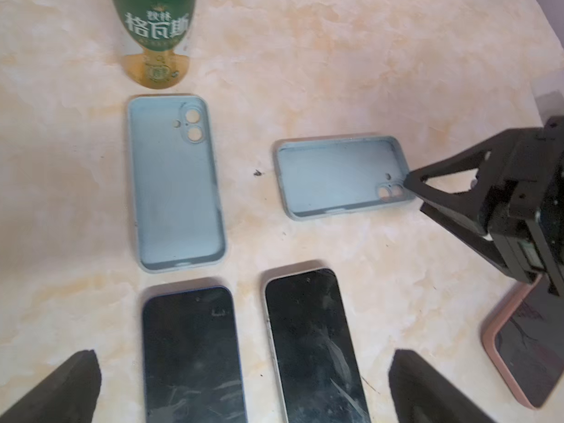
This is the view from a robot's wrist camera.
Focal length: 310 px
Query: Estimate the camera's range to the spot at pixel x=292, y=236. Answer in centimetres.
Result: 29.4 centimetres.
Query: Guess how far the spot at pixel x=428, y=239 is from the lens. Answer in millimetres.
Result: 349 millimetres.
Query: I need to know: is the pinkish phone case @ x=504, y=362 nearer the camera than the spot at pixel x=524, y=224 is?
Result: Nope.
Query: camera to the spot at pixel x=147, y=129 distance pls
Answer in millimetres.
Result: 266 millimetres.
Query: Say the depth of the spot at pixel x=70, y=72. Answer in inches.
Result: 10.0 inches.
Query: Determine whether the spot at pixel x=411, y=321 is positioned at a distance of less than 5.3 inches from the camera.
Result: Nope.
